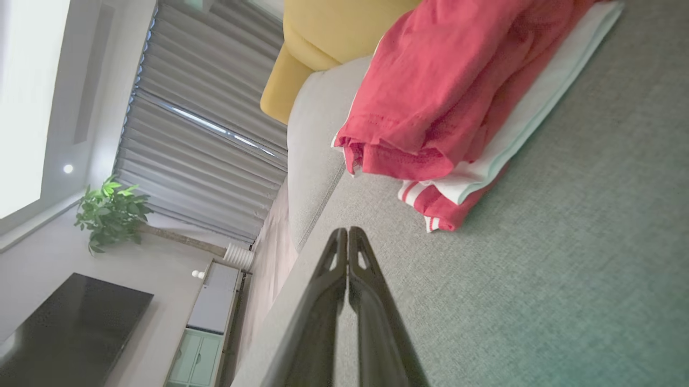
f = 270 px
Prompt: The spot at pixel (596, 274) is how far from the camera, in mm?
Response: 104 mm

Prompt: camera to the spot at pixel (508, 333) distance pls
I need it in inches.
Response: 4.9 in

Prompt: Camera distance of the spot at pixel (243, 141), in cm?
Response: 352.5 cm

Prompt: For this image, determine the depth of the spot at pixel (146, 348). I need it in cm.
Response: 220.6 cm

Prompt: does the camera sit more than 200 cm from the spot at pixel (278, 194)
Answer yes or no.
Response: yes

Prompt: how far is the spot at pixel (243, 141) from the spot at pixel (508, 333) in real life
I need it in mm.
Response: 3834 mm

